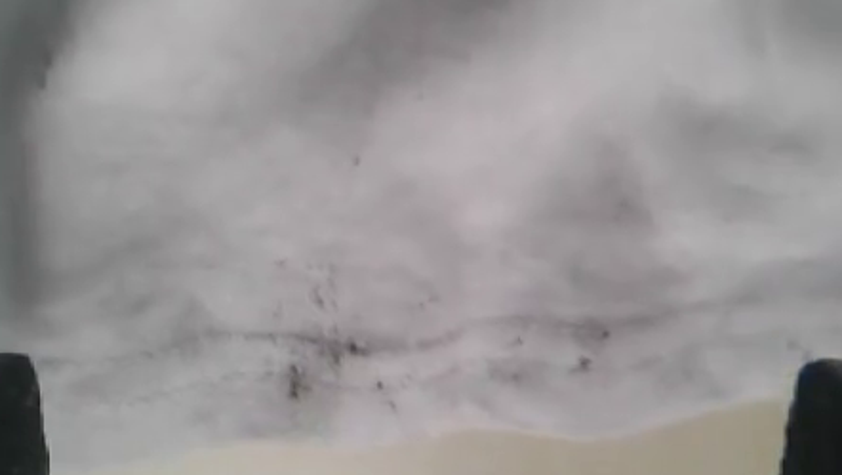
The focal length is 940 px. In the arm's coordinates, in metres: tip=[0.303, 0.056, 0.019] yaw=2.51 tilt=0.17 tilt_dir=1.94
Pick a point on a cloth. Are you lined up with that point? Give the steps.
Cloth: at (534, 86)
Going straight down, the gripper lands at: (391, 292)
Error right in the image ≈ 0.021 m
Error up in the image ≈ 0.032 m
Image right, in the arm's axes = (cos(yaw), sin(yaw)) = (cos(2.51), sin(2.51)) = (-0.807, 0.590)
Image up, in the arm's axes = (-sin(yaw), cos(yaw)) = (-0.590, -0.807)
Move = error right × image right + error up × image up = 0.021 × (-0.807, 0.590) + 0.032 × (-0.590, -0.807) = (-0.036, -0.013) m
New position = tip + move = (0.303, 0.056) + (-0.036, -0.013) = (0.267, 0.043) m
Length of the move = √((-0.036)² + (-0.013)²) = 0.038 m
Lined up (within 0.02 m)? 0.038 ≥ 0.02, so no
